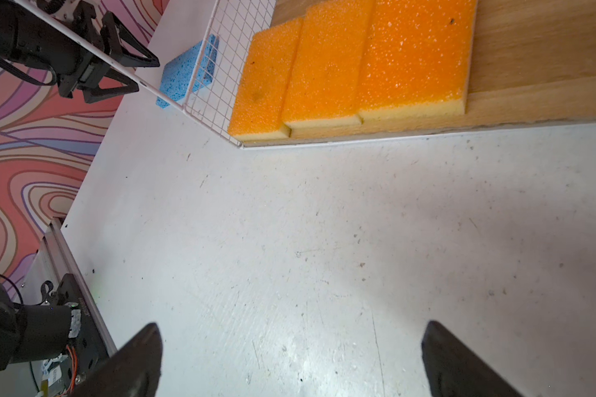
### Range to the yellow sponge at 255,123? (Unit: cm) Just the number.
26.3

### Is the gripper currently to the right of the blue sponge at 179,70, so that it must move left? (Y/N)
Y

### Before approaching the yellow sponge at 255,123, how far must I move horizontally and vertically to be lined up? (Unit: cm)
left: 2.8; up: 1.4

### Would the hand remain short of the blue sponge at 179,70 following a 25 centimeters forward move along its axis? (Y/N)
Y

